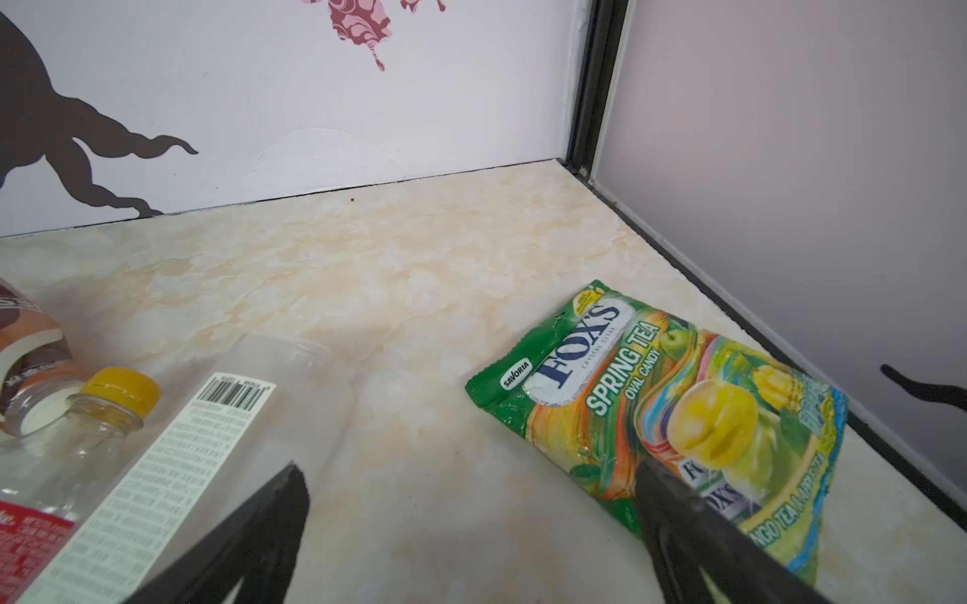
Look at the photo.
Query: In a mirrored copy of this image, which would be further right, the bottle located at (x=88, y=437) or the green snack packet located at (x=619, y=384)?
A: the green snack packet
B: the bottle
Result: B
Query: Suppose an object were set at the exact midpoint of the green snack packet located at (x=619, y=384) and the bottle located at (x=88, y=437). Would it show up right of the green snack packet located at (x=619, y=384) in the image?
A: no
B: yes
Result: A
